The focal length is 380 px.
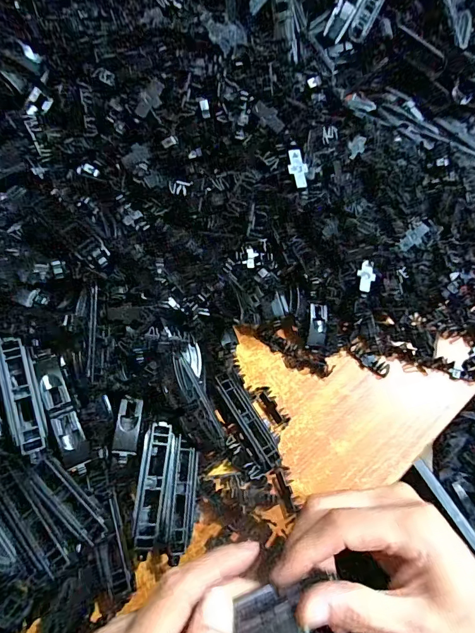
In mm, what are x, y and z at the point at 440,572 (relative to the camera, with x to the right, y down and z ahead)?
(91, 114, 171)

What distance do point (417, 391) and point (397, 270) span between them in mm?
98

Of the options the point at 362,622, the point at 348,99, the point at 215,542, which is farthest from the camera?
the point at 348,99

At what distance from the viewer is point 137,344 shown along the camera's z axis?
25.8cm

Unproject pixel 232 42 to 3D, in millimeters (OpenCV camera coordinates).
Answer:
(-3, -194, 271)

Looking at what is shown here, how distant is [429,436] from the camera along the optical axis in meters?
0.285

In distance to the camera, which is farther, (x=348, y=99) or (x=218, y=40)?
(x=348, y=99)

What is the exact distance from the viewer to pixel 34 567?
224mm

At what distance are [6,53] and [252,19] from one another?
0.278m

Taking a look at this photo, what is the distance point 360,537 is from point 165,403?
141 mm

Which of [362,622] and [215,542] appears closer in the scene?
[362,622]

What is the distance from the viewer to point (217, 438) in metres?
0.262

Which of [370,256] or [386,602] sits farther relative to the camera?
[370,256]

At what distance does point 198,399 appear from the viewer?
0.856 feet

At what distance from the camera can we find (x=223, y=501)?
0.264m

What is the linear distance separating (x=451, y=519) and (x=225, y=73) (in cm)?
58.5

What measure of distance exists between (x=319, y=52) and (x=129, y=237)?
0.321m

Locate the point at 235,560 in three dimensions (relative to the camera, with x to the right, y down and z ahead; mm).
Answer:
(-1, 112, 176)

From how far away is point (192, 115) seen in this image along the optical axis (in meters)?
0.260

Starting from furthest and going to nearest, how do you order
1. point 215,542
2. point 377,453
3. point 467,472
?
point 467,472, point 377,453, point 215,542

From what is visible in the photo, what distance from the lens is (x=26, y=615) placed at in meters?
0.221

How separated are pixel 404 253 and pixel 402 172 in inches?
3.13

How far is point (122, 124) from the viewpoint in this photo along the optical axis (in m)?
0.270
